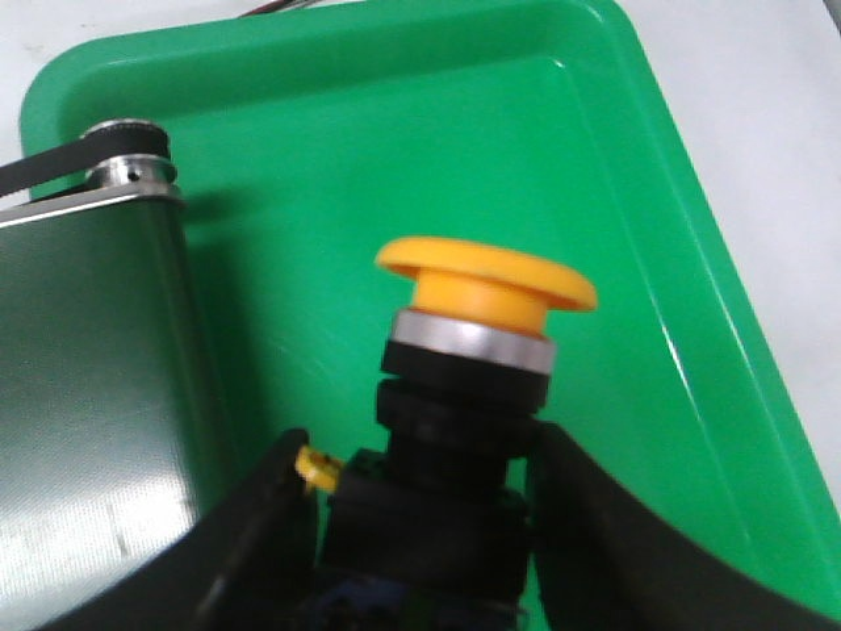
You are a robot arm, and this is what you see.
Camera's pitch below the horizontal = 73°
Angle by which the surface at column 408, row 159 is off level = 0°
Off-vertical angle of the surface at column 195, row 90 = 23°
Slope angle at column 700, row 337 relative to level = 74°
